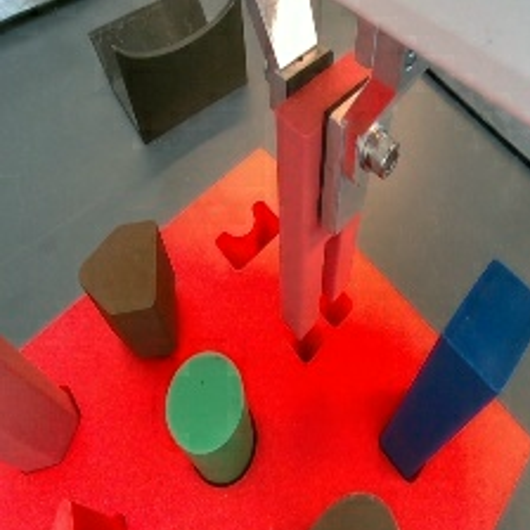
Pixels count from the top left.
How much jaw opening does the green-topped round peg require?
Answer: I'd say 3.1 cm.
